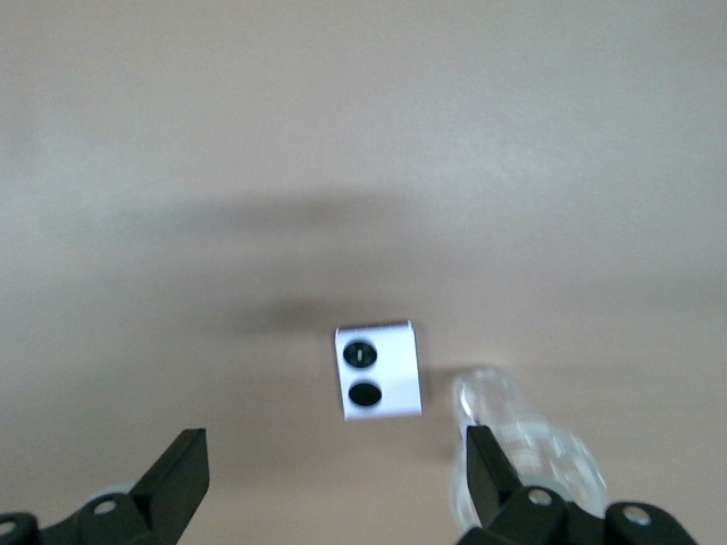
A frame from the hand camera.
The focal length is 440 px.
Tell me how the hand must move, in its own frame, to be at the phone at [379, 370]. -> 0.026 metres right, 0.057 metres down, 0.236 metres forward
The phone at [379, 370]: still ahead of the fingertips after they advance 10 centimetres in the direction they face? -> Yes
